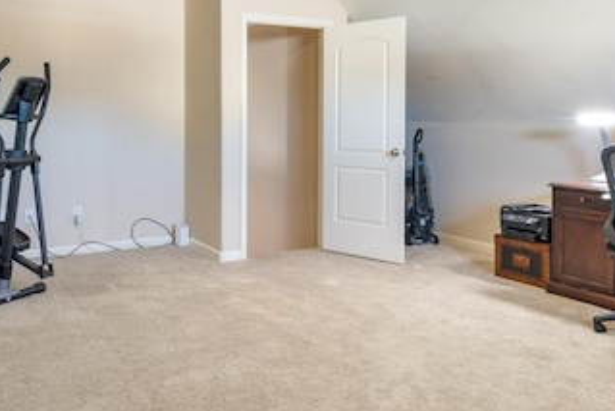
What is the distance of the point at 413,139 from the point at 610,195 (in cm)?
251

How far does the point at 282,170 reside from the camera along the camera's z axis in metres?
5.95

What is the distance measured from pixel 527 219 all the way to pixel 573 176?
2.11ft

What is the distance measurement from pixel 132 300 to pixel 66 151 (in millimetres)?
1752

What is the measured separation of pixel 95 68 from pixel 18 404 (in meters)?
3.23

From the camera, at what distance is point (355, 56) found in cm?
490

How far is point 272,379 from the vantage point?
2.67 metres

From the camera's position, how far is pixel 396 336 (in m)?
3.24

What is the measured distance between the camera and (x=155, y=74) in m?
5.12

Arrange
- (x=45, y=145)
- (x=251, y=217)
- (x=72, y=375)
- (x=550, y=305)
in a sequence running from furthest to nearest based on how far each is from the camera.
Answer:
1. (x=251, y=217)
2. (x=45, y=145)
3. (x=550, y=305)
4. (x=72, y=375)

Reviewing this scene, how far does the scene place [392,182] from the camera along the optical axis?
15.7ft

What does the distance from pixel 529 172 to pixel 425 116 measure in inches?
46.4

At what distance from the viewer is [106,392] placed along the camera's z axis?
2.48 m

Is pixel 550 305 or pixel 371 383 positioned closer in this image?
pixel 371 383

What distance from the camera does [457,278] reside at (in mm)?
4469

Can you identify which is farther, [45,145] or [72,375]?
[45,145]

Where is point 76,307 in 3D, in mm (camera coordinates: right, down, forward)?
(-1389, 602, 3530)

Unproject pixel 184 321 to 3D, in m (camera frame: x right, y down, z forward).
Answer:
(-0.70, 0.63, 3.36)

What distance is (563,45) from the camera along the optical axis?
4142mm

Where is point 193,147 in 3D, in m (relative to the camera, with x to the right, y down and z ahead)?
(-1.02, -0.52, 5.18)

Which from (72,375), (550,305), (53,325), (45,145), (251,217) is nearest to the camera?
(72,375)

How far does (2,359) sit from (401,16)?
12.4 feet
